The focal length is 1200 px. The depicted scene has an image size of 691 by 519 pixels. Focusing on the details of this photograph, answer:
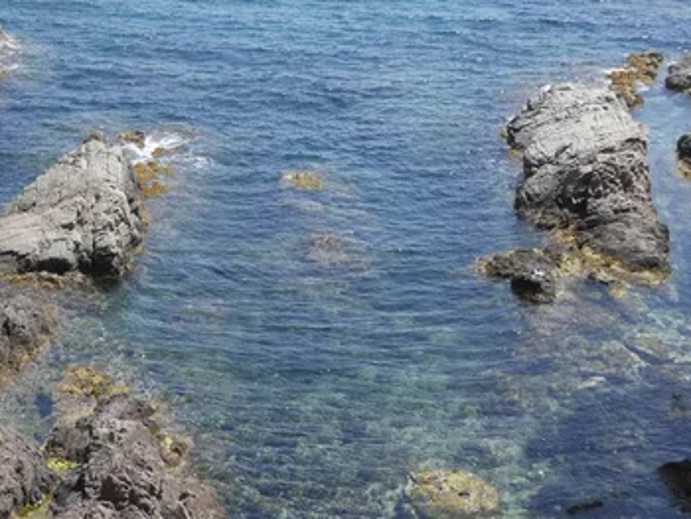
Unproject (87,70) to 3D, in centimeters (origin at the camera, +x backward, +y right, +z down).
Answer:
(-6973, -1522, -1121)

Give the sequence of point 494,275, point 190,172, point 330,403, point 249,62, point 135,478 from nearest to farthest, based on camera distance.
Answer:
point 135,478 < point 330,403 < point 494,275 < point 190,172 < point 249,62

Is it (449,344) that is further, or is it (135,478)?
(449,344)

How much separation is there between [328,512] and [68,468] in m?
7.67

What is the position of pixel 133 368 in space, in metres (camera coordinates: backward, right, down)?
(-40.27, -7.18, 3.68)

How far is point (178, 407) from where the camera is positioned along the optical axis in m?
38.3

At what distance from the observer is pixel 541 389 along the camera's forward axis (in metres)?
40.5

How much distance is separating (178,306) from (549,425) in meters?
14.5

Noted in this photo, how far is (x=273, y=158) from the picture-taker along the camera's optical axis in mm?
58642

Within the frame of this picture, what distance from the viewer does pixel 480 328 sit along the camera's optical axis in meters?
44.2

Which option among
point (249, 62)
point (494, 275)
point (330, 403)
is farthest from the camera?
point (249, 62)

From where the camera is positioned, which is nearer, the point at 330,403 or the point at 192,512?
the point at 192,512

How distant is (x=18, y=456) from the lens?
33019 mm

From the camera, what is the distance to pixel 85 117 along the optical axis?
6231cm

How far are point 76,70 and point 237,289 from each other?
28.9 metres

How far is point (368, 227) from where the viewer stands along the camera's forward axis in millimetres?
51987

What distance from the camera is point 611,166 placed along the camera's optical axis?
52058 mm

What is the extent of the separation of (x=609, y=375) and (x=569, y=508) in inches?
305

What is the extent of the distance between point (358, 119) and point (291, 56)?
1210 centimetres

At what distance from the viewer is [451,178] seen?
57.3 m

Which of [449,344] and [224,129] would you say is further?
[224,129]

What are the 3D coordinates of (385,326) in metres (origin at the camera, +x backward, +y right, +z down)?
(-44.25, 1.47, 2.45)

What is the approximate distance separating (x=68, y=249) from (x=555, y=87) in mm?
29757
